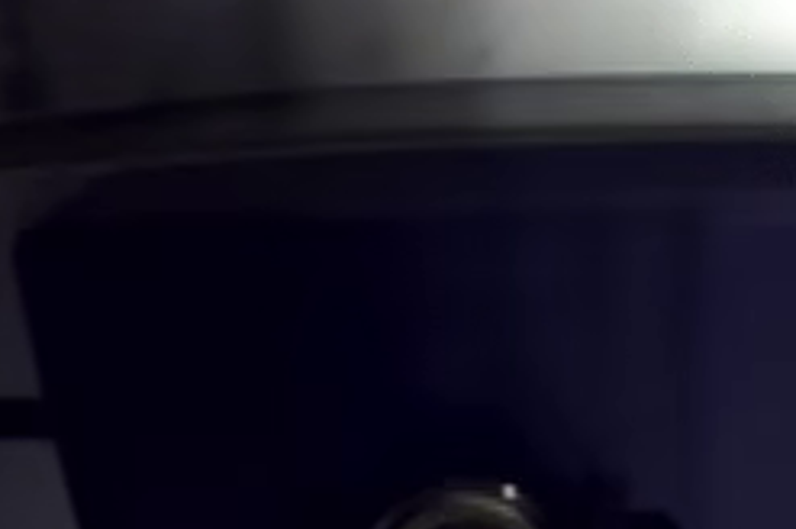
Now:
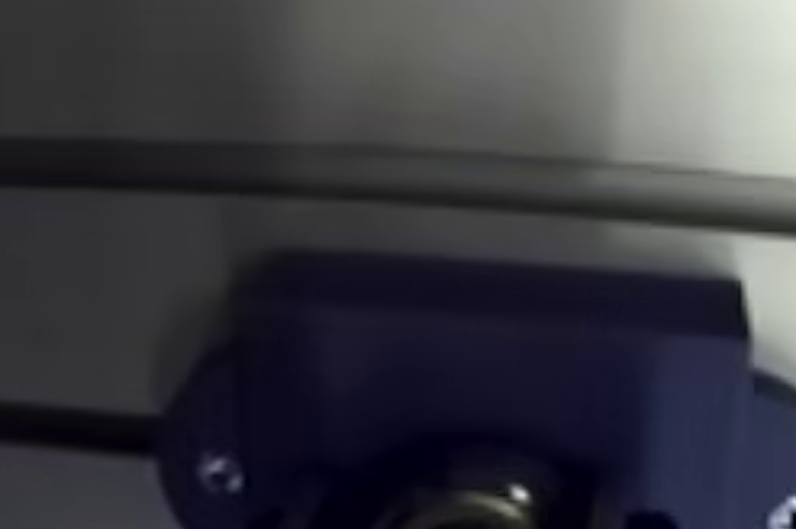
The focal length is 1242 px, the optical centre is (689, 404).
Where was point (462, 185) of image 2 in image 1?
out of view
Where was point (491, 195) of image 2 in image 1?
out of view
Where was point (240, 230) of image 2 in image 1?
out of view
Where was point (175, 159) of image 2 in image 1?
out of view
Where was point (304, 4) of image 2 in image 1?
out of view
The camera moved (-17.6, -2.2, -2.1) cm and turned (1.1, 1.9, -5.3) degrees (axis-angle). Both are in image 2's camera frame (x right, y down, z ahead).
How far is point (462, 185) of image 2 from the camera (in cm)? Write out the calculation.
Same point in image 1: out of view, so can't triangulate
Estimated depth ≈ 19.2 cm
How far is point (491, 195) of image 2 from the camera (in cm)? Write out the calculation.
Same point in image 1: out of view, so can't triangulate
Estimated depth ≈ 19.3 cm
